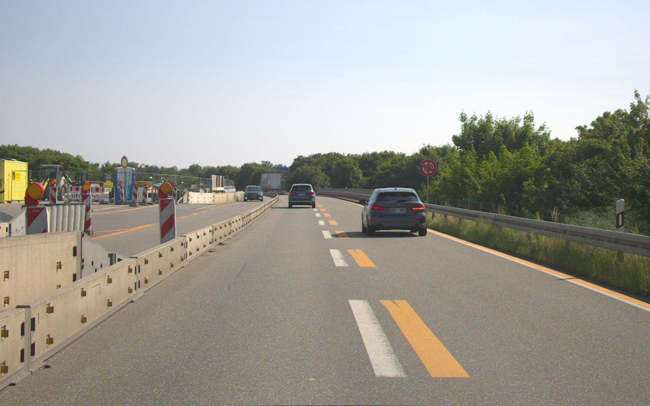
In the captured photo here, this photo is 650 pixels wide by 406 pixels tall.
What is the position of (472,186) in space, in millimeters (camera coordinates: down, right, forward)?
(-698, 8282, 64162)

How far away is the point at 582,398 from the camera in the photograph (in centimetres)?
840

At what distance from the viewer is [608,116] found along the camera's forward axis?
4490 centimetres

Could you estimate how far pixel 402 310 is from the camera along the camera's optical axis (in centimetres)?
1413

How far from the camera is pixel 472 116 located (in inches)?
2780

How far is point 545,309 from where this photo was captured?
565 inches

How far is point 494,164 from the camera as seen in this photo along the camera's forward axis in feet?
214

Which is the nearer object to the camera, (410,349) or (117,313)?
(410,349)

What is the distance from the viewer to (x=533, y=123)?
70272 mm

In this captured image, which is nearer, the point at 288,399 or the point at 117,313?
the point at 288,399

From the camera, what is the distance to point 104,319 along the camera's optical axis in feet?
39.3

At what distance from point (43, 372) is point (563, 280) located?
37.1 ft

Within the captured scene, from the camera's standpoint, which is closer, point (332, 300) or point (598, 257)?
point (332, 300)

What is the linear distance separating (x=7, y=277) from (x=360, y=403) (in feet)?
18.8

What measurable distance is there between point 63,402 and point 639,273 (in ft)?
36.1

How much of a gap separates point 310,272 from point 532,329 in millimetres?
7690

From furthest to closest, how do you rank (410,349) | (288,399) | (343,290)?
(343,290) > (410,349) > (288,399)

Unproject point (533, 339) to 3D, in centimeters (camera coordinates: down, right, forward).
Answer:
(140, 211, 1163)

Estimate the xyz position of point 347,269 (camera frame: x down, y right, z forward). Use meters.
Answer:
(1.23, 0.43, 20.26)

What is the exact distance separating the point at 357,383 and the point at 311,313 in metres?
4.78

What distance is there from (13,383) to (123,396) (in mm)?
841

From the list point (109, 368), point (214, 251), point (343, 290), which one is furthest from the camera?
point (214, 251)

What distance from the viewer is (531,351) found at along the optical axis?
10.8 m
